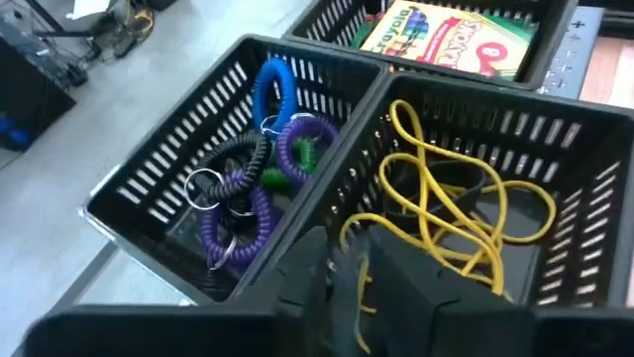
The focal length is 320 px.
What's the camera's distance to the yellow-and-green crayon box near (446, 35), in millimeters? The camera is 209 mm from the yellow-and-green crayon box near (446, 35).
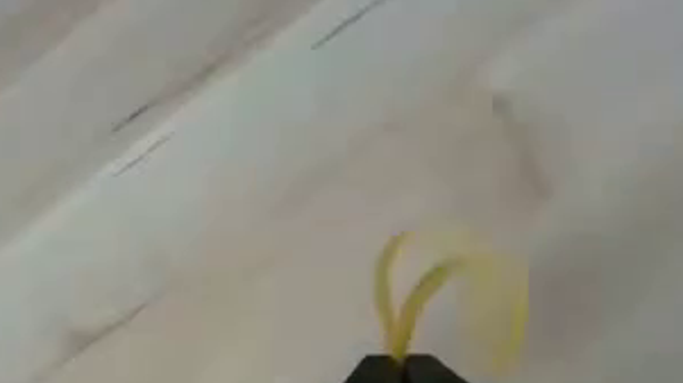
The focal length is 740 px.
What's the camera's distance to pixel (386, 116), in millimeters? The camera is 225 mm from pixel (386, 116).
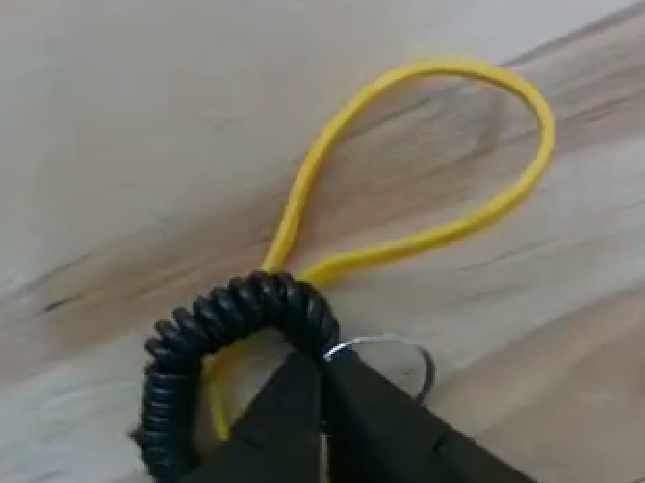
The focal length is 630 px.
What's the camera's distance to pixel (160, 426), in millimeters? The camera is 109 mm from pixel (160, 426).
